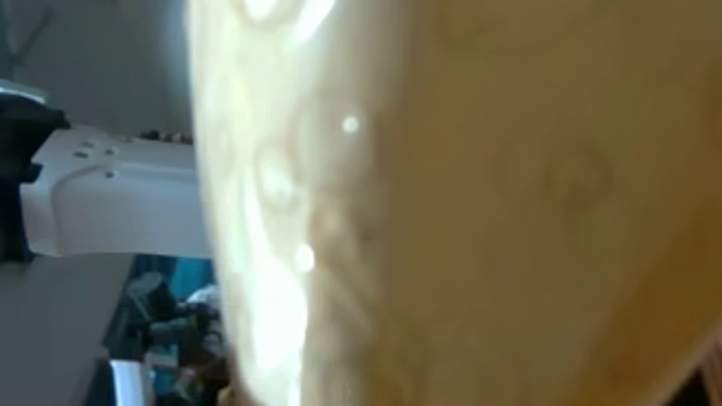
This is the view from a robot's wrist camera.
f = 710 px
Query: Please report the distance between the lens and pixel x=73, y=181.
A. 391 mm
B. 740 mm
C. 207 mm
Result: A.
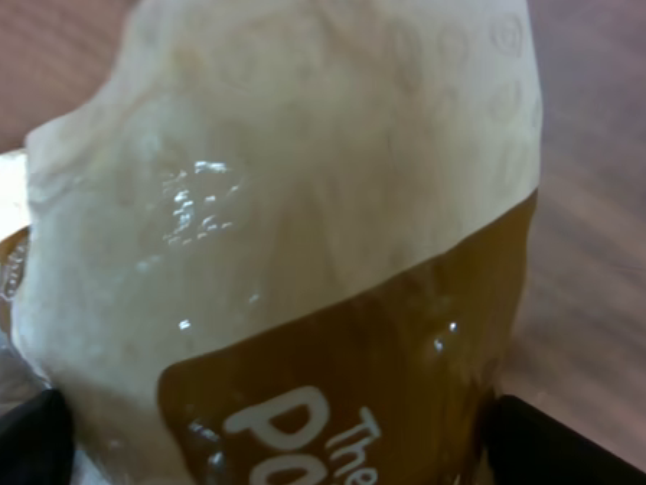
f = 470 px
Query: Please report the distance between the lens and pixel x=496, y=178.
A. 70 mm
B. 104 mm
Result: B.
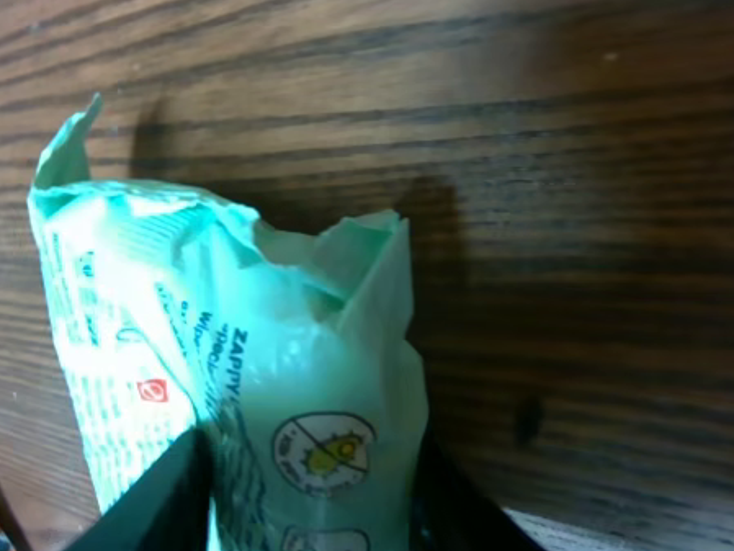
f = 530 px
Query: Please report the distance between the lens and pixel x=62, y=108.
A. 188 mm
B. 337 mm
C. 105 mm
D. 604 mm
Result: C.
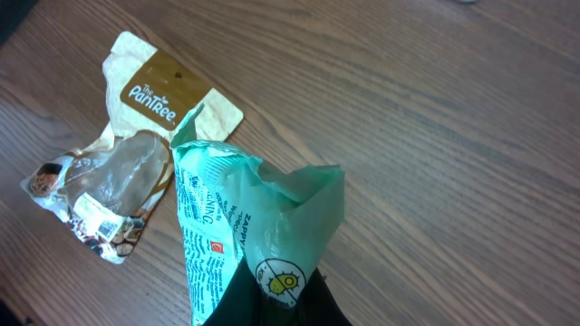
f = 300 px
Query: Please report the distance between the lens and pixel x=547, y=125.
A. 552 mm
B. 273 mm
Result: B.
